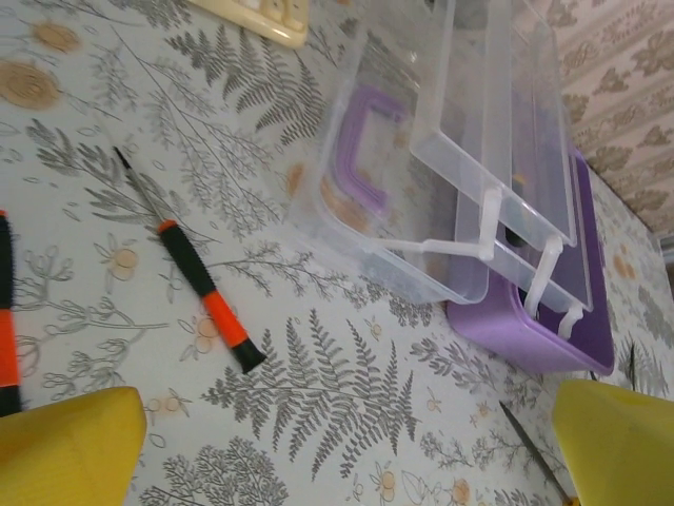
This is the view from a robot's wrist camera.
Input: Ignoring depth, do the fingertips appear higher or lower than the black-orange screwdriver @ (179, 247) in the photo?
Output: The fingertips are lower in the photo.
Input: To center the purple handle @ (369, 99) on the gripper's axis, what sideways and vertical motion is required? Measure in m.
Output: It's 0.024 m to the right and 0.034 m up.
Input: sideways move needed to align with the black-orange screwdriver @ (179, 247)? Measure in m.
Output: 0.091 m to the left, approximately.
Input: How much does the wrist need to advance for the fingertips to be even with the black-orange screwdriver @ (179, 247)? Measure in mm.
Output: 134 mm ahead.
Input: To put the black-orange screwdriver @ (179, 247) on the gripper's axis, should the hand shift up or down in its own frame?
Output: Shift down.
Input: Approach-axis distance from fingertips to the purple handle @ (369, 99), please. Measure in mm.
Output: 337 mm more.
